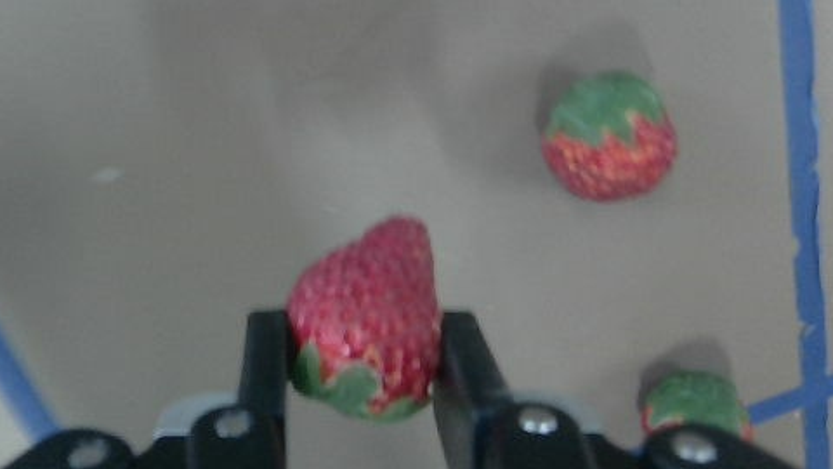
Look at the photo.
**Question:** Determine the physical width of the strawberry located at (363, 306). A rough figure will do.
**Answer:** Probably around 28 mm.

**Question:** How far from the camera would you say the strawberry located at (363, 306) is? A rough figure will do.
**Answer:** The camera is 146 mm from the strawberry located at (363, 306).

